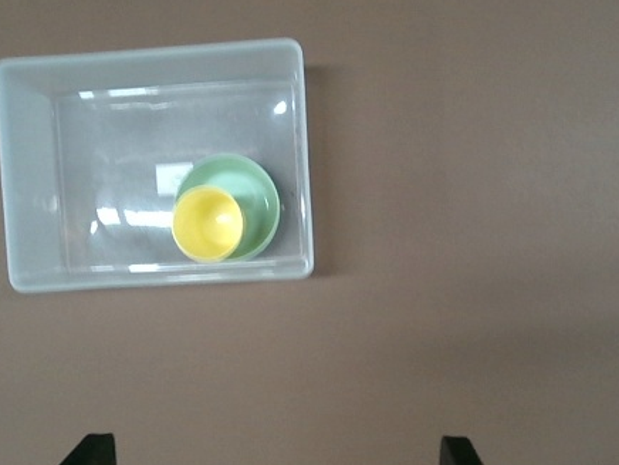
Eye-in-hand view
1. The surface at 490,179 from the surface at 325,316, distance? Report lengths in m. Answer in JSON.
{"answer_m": 0.252}
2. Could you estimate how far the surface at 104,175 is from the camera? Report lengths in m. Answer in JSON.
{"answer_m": 0.669}
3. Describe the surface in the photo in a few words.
A plain brown surface
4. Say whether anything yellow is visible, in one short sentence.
Yes, something yellow is visible.
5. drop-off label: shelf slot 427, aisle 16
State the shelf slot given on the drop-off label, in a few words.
Shelf slot 427
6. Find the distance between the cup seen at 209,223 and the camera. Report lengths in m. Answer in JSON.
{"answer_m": 0.588}
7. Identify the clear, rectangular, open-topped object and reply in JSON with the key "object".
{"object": "plastic bin"}
